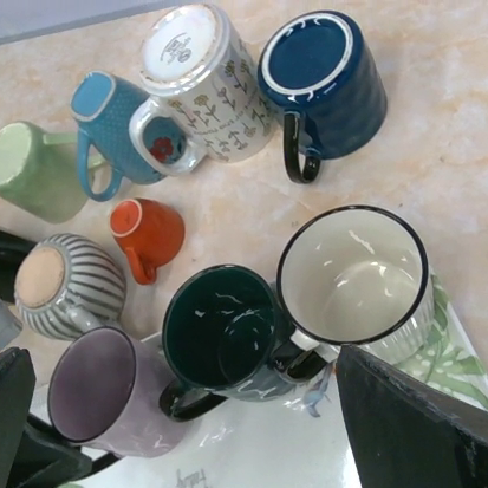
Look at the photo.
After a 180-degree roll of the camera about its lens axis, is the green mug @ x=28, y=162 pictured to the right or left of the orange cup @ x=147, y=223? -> right
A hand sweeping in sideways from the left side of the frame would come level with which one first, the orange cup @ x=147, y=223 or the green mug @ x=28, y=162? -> the green mug
